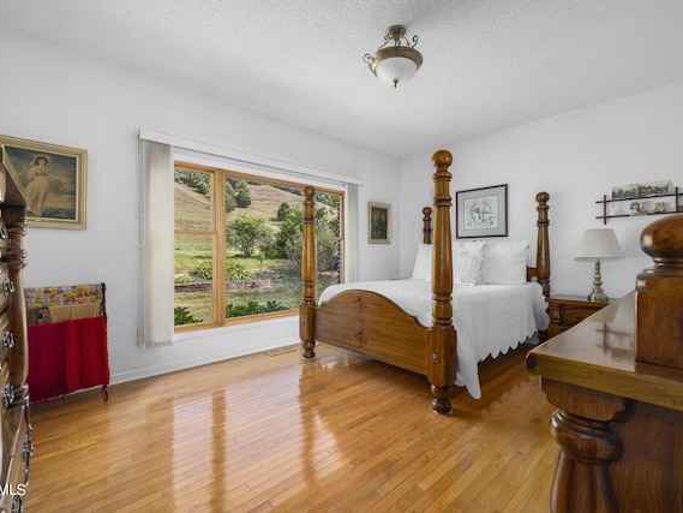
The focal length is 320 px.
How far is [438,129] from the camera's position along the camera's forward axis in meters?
4.05

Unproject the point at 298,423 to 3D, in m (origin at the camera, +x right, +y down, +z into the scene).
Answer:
(-0.28, 1.08, 2.08)

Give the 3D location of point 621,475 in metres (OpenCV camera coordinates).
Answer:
(0.44, 0.35, 0.50)

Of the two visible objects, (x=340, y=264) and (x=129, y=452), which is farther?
(x=340, y=264)

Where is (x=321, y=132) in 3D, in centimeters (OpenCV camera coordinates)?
(-26, -161, 417)

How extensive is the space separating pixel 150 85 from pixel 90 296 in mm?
1895

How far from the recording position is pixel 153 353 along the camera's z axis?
2951mm

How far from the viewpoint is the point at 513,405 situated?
230 cm

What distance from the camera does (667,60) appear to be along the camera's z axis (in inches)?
102

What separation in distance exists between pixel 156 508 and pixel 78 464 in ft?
2.16

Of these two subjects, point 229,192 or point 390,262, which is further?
point 390,262

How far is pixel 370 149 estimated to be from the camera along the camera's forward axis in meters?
4.83

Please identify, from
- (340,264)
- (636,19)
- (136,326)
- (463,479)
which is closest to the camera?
(463,479)

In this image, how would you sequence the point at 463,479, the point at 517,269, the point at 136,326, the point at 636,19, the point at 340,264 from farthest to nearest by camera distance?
the point at 340,264 → the point at 517,269 → the point at 136,326 → the point at 636,19 → the point at 463,479

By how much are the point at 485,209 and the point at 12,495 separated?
15.0ft

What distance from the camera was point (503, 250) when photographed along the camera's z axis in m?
3.67

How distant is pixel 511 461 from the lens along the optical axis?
1.68 metres

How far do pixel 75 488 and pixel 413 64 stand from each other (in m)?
3.11

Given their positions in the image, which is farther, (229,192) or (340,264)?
(340,264)

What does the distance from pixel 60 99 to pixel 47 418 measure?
2.34 metres

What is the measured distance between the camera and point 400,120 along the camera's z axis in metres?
3.80

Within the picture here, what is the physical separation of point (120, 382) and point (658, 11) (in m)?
4.79

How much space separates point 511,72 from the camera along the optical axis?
9.07ft
